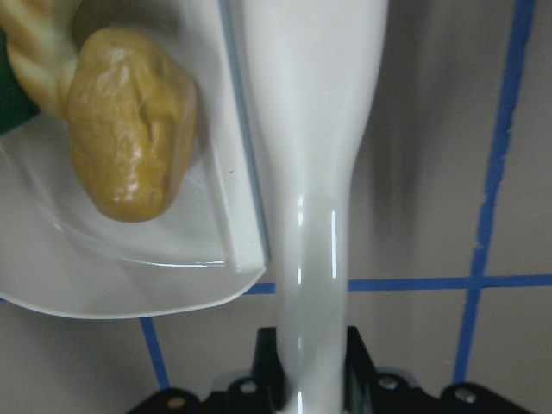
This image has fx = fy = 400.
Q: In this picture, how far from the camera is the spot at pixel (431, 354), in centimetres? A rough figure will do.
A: 30 cm
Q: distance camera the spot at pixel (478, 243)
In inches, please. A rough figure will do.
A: 10 in
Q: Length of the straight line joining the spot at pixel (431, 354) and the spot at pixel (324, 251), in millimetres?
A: 224 mm
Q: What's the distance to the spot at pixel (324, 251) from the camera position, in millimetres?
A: 122 mm
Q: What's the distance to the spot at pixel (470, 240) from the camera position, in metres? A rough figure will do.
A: 0.25 m
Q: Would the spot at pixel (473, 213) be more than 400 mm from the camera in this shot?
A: nope
